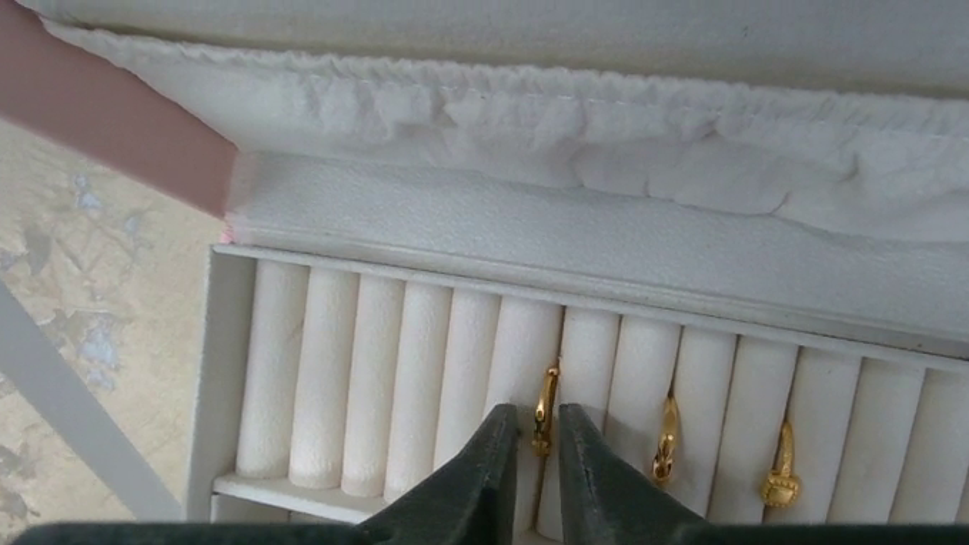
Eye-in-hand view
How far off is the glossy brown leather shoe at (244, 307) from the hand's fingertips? glossy brown leather shoe not visible
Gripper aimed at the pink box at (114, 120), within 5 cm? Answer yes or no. no
